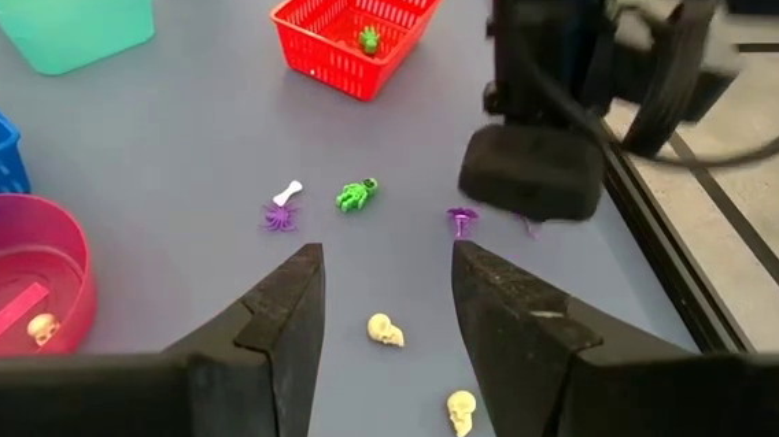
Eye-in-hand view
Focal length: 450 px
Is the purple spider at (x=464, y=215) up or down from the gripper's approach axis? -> Move down.
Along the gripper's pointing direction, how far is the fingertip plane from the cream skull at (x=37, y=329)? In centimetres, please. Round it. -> Still 12cm.
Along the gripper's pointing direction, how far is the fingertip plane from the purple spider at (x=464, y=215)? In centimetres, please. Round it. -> Still 22cm.
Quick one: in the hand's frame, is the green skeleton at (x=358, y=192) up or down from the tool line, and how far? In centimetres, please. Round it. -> Move 6cm down.
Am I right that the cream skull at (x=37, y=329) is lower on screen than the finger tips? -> Yes.
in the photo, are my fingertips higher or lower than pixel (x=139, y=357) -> The fingertips are higher in the photo.
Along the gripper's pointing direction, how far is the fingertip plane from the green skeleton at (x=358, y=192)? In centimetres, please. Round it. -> Still 22cm.
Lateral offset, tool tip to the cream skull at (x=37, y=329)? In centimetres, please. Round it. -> Looks like 19cm to the left.
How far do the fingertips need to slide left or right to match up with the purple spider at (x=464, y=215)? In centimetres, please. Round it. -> Roughly 8cm to the right.
